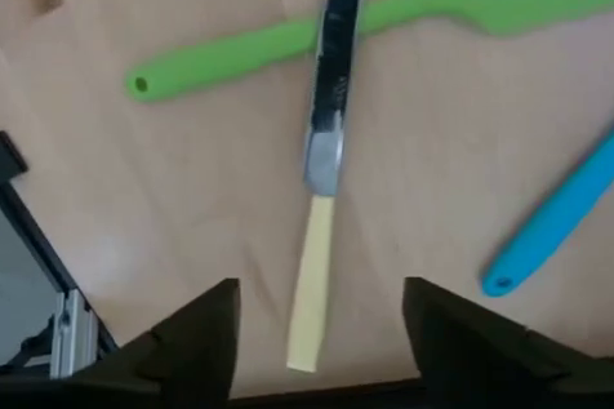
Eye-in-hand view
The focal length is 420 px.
left or right of the gripper, the green spoon at 506,9?
=> Right
Which way should you move, and how far in each direction, so you point directly at the pale-handled knife at 337,34?
=> 1.1 centimetres to the right and 6.7 centimetres up
wrist camera vertical offset from the gripper axis to the green spoon at 506,9
=> 7.5 centimetres up
How much approach distance remains between the fingertips and the pale-handled knife at 337,34?
=> 8.1 centimetres
How far is the green spoon at 506,9 beyond where the jaws currently end, along the gripper axis?
=> 7.4 centimetres
